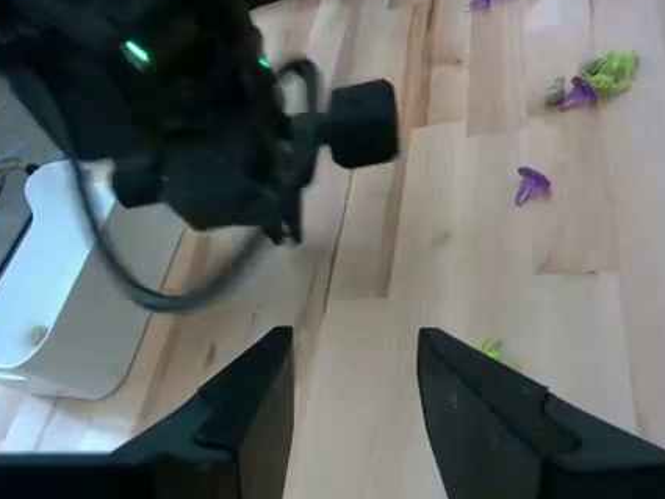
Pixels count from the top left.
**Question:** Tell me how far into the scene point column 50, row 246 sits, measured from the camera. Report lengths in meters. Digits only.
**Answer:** 0.458

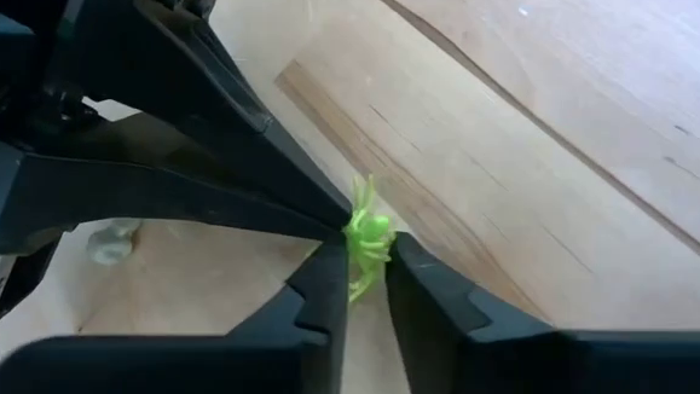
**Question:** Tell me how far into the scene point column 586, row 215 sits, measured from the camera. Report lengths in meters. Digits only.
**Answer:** 0.098

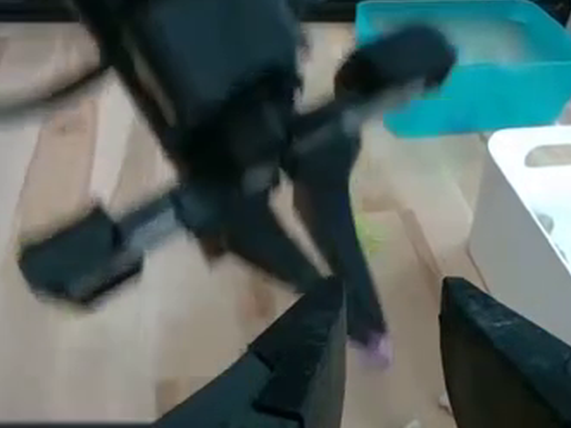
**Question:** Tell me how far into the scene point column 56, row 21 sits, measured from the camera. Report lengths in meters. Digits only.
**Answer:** 0.573

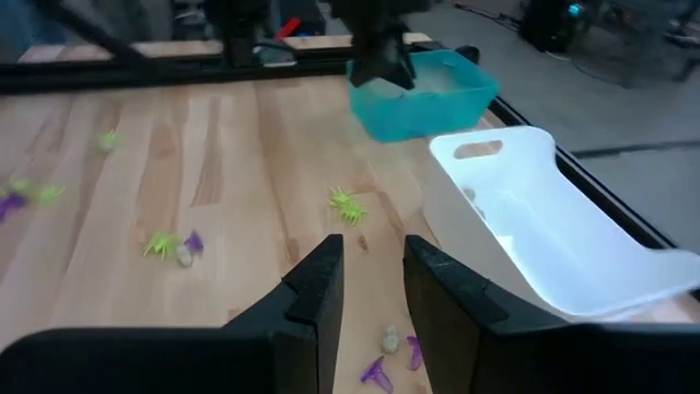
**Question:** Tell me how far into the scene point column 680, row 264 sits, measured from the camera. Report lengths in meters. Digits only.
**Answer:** 0.252

